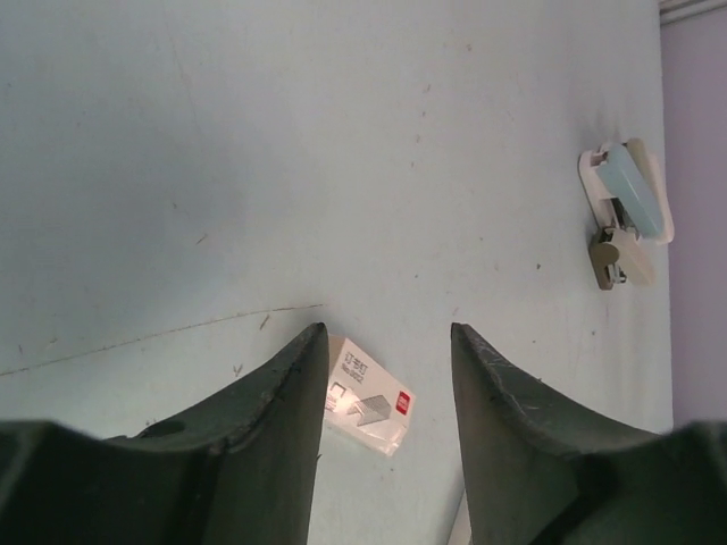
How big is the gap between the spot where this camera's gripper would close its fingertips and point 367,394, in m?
0.05

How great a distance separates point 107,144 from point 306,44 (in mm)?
91

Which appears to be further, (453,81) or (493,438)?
(453,81)

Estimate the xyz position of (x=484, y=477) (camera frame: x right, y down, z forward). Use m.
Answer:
(0.021, 0.036, 0.084)

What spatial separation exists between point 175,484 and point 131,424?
11.0 centimetres

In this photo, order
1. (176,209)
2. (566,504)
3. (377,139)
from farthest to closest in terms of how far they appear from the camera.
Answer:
1. (377,139)
2. (176,209)
3. (566,504)

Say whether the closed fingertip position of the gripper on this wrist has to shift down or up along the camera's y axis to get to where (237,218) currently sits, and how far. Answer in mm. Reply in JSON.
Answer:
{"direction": "up", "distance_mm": 37}

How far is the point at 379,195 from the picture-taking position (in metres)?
0.23

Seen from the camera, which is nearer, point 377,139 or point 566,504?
point 566,504

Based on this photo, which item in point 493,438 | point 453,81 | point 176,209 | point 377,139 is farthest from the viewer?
point 453,81

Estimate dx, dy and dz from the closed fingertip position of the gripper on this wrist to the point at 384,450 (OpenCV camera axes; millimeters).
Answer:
(1, 56, 53)

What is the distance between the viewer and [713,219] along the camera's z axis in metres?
0.71

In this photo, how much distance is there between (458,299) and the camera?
0.28m

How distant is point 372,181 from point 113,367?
130 mm

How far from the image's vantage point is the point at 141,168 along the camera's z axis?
5.84 inches

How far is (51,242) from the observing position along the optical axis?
13.1cm

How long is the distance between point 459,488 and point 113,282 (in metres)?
0.22

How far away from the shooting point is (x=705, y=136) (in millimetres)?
706

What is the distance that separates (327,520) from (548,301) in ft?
0.81

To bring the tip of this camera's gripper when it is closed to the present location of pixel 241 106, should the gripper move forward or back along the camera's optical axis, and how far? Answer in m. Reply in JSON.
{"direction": "forward", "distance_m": 0.025}

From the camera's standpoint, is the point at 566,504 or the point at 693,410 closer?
the point at 566,504

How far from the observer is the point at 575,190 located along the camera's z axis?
41.8 centimetres

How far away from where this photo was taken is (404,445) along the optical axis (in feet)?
0.78

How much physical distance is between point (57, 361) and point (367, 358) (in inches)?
4.02

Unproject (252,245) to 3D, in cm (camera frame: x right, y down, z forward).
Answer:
(-3.9, -0.9, 17.6)

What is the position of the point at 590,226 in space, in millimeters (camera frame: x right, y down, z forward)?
(214, -43, 447)

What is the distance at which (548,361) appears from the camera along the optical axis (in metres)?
0.37
